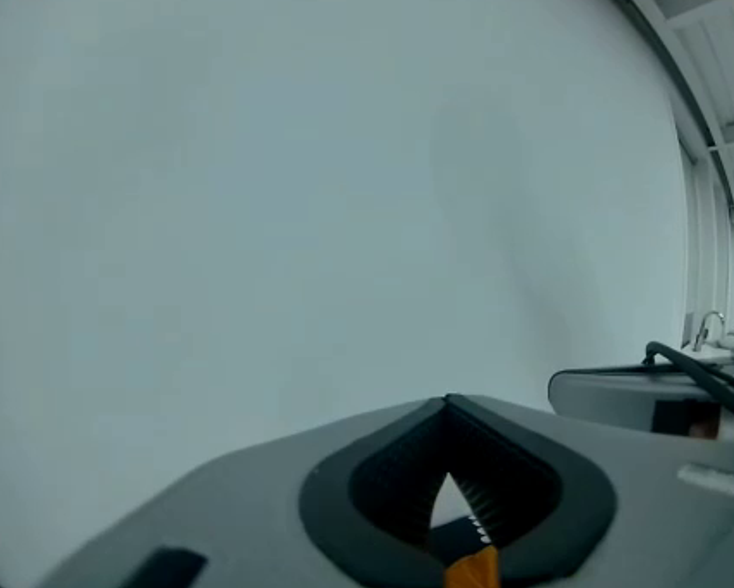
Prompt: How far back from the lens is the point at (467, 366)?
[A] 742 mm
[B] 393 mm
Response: B

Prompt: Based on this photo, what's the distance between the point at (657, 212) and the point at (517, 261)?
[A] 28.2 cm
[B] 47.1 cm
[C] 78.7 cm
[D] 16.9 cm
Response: C

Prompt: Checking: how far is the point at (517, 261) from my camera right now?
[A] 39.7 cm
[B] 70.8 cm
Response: A

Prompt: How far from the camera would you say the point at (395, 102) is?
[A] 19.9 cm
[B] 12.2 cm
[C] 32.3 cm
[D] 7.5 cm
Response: C

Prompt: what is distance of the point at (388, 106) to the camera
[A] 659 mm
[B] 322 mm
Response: B

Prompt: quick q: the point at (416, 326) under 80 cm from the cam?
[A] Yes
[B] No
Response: A

